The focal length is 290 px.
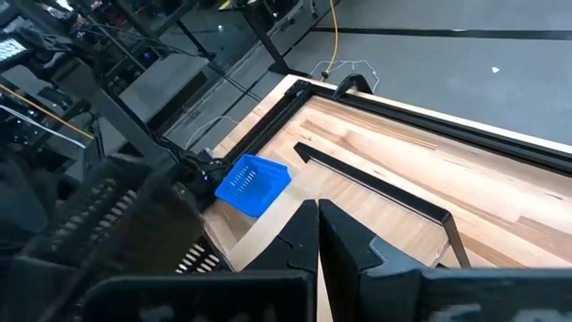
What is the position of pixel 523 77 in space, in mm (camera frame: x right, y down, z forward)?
(1264, -457, 1567)

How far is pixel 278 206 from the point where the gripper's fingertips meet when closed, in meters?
0.27

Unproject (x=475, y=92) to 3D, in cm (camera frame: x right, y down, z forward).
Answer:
(106.4, -39.7, 167.0)

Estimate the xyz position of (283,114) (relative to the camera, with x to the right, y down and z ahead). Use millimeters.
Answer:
(-20, -125, 774)

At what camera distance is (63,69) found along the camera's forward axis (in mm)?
515

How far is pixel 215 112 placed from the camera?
3362 millimetres

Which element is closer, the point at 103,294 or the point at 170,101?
the point at 103,294

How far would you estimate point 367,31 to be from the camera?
107.91 inches

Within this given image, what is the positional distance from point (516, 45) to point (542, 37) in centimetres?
12.3

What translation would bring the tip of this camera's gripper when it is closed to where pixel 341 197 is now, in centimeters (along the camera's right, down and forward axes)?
(4.7, 2.2, 22.2)

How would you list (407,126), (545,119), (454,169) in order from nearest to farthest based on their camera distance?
(454,169) < (407,126) < (545,119)

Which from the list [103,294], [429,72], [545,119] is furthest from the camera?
[429,72]

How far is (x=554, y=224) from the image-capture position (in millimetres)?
335

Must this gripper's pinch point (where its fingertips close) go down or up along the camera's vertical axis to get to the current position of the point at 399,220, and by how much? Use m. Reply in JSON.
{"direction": "down", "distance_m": 0.038}

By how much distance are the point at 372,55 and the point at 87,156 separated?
7.126 feet

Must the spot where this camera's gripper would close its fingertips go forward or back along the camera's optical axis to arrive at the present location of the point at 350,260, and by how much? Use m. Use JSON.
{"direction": "back", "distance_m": 0.044}

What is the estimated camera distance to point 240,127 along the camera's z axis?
86.3 centimetres

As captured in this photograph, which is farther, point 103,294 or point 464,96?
point 464,96

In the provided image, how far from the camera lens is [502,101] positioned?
1.54 meters

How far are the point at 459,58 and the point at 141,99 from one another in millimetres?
1921

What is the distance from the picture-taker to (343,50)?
9.102 ft

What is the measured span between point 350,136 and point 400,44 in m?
2.10

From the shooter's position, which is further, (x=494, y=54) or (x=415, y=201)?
(x=494, y=54)

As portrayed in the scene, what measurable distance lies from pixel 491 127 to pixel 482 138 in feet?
0.08

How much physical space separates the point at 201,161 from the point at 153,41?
1.00m

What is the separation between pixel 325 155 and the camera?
38.3 centimetres

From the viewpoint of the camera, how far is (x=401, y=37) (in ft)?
7.86
